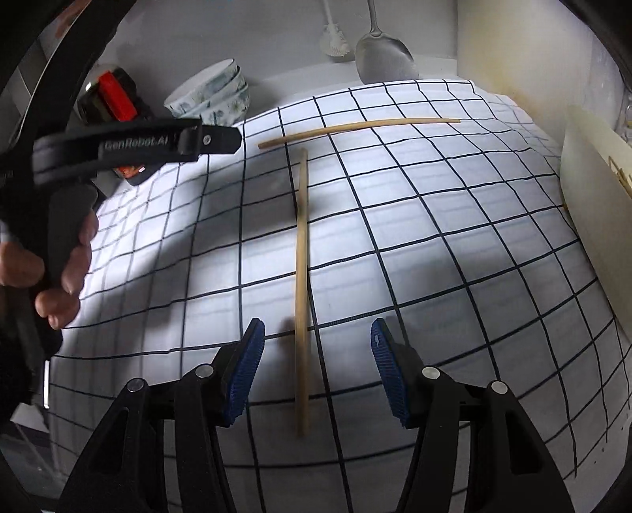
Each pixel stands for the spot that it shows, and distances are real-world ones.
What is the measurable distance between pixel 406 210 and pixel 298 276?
0.091 meters

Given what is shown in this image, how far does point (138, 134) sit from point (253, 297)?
119 mm

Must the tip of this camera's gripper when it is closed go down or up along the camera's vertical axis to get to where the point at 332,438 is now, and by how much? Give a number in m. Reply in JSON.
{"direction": "down", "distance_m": 0.051}

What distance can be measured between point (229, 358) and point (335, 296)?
7.7 cm

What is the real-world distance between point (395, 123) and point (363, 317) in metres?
0.217

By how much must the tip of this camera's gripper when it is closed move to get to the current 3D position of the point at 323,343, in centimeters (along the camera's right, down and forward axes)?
(0.2, 0.5, 0.2)

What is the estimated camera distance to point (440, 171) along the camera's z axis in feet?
0.586

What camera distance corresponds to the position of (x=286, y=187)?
203mm

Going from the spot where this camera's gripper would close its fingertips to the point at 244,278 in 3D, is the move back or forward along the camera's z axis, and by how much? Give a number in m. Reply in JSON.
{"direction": "forward", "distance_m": 0.035}

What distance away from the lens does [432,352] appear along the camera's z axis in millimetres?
116

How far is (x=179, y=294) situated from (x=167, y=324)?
2.7 centimetres

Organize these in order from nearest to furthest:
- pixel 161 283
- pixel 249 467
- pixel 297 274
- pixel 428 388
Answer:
pixel 428 388, pixel 249 467, pixel 297 274, pixel 161 283

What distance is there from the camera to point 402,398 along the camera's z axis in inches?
2.66

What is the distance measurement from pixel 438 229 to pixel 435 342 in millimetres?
78

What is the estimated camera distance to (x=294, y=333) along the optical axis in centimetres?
13.8

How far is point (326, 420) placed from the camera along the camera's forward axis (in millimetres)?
110

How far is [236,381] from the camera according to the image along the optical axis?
0.248 feet

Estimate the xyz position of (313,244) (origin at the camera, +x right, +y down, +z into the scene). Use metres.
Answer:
(-0.003, -0.017, 0.166)

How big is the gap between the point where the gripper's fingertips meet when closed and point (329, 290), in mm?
30

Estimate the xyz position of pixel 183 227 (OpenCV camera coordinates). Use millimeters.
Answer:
(-130, -41, 209)

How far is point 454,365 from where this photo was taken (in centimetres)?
10.9

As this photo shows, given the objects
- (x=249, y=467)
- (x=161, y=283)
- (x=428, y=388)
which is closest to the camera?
(x=428, y=388)

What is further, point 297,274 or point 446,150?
point 446,150

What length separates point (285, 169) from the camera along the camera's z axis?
0.710 ft

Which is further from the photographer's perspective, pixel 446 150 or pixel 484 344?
pixel 446 150

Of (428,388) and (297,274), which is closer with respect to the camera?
(428,388)

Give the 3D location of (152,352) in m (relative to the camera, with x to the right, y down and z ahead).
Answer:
(-0.126, 0.064, 0.147)
